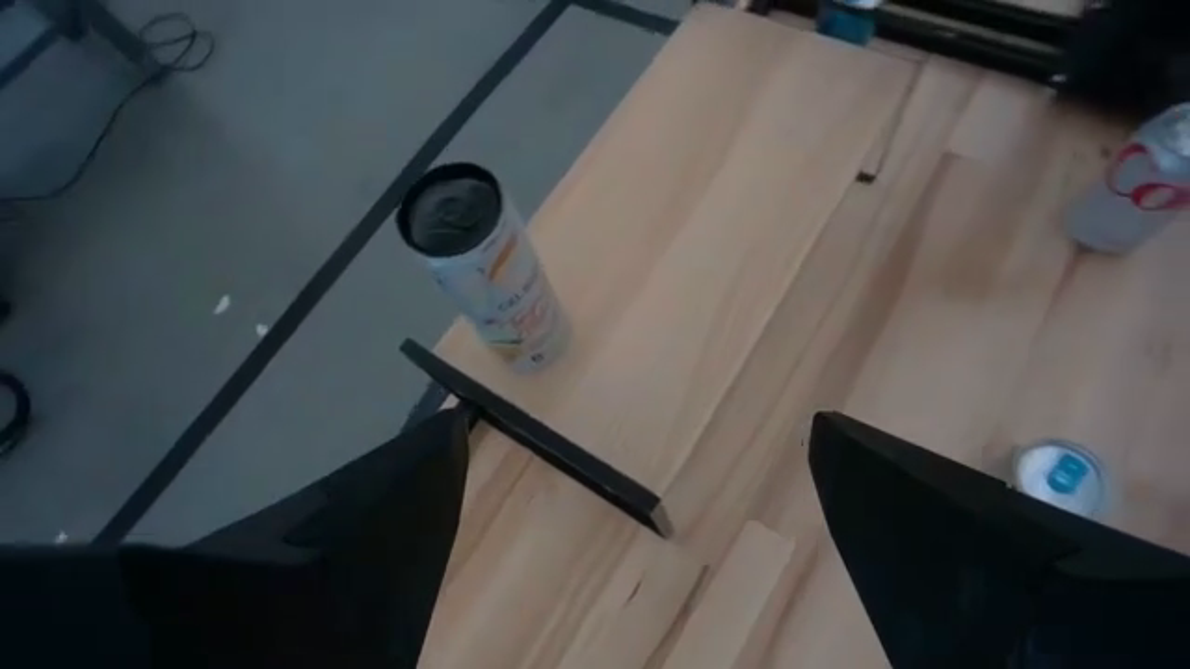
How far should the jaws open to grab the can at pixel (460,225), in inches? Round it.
2in
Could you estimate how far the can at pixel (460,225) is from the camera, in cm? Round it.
28cm
